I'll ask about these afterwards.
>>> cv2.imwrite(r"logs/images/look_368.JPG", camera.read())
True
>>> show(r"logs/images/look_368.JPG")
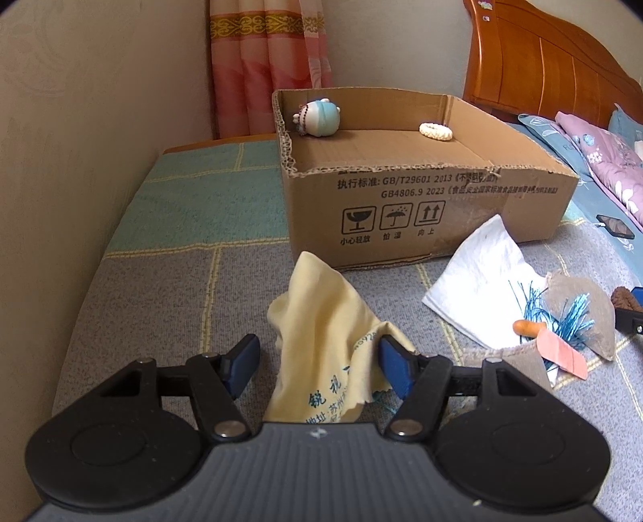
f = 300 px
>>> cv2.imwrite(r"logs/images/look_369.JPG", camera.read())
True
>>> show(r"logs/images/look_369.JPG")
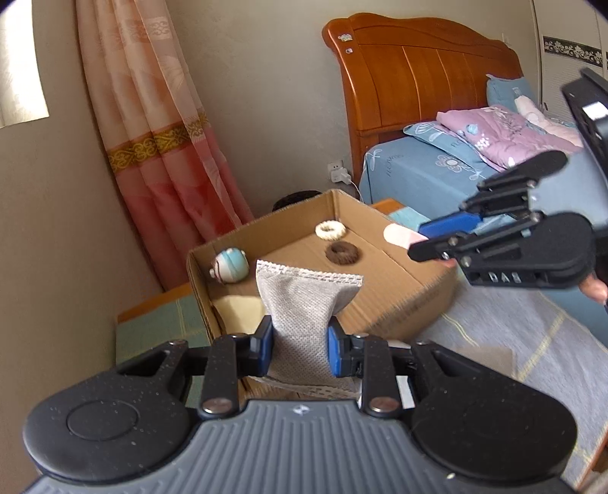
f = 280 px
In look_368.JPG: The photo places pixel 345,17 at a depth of 80.4 cm.
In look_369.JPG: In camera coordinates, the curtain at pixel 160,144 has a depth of 63.0 cm.
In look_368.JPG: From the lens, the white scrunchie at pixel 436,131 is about 35.0 cm away.
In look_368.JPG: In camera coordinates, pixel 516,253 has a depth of 19.8 cm.
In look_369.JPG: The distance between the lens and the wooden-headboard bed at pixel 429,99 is 113.1 cm.
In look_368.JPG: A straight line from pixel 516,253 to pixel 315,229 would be 16.0 cm long.
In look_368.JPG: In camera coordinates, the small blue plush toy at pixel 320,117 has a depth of 31.1 cm.
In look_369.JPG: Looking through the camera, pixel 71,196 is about 36.1 cm away.
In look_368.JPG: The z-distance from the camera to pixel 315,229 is 17.2 cm.
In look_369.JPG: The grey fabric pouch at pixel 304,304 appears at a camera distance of 15.1 cm.
